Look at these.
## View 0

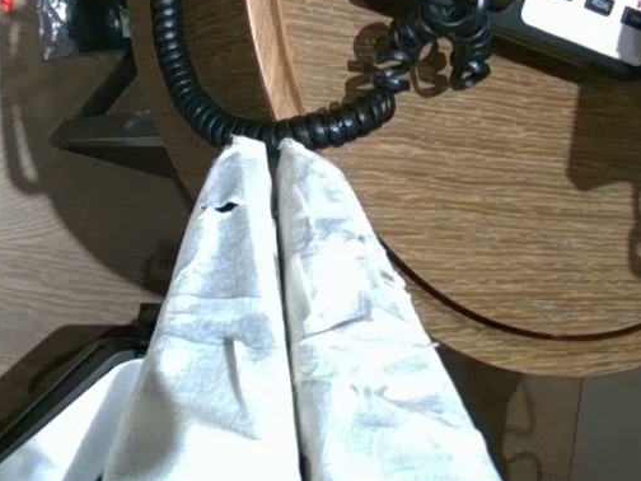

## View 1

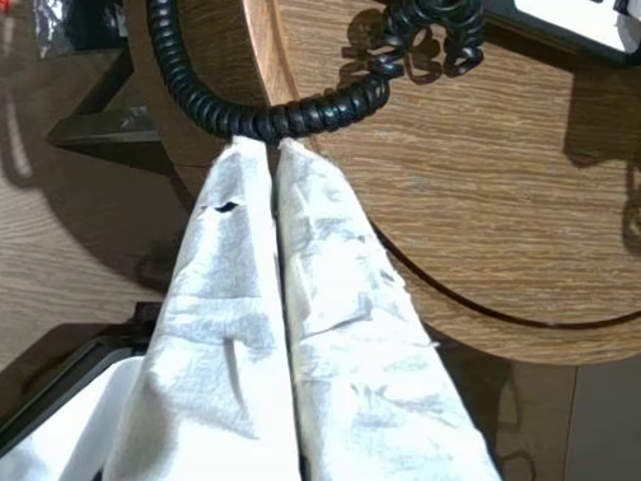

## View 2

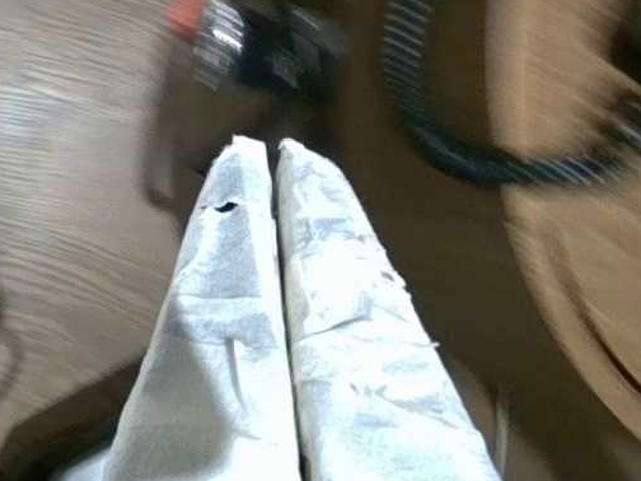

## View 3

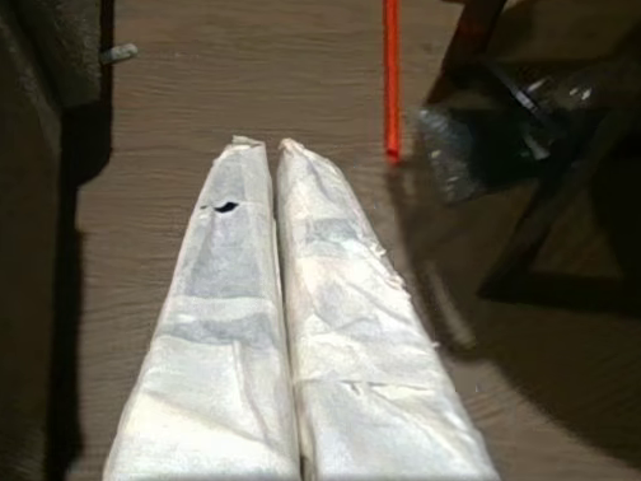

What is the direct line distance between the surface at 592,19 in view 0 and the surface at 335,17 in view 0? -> About 0.116 meters.
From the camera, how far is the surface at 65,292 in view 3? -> About 0.728 meters.
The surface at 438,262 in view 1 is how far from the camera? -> About 0.394 meters.
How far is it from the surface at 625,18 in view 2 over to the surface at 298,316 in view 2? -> About 0.308 meters.
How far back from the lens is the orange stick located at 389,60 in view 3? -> About 0.854 meters.
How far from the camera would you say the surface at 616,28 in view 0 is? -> About 0.381 meters.
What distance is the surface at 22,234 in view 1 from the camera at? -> About 0.852 meters.
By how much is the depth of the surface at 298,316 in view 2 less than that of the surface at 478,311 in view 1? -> 0.306 meters.
